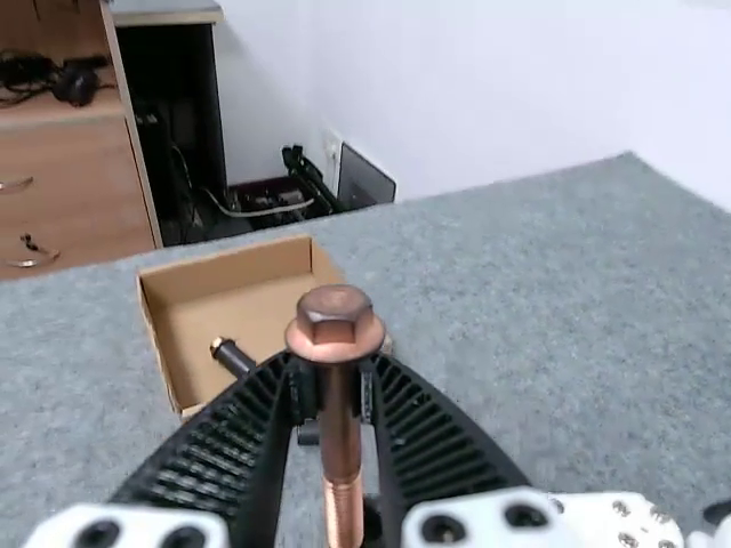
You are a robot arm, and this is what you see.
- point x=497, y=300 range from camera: 48.3 centimetres
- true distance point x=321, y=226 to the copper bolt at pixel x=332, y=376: 48.6 centimetres
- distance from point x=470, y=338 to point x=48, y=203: 108.7 centimetres
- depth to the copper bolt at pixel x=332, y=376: 12.1 centimetres
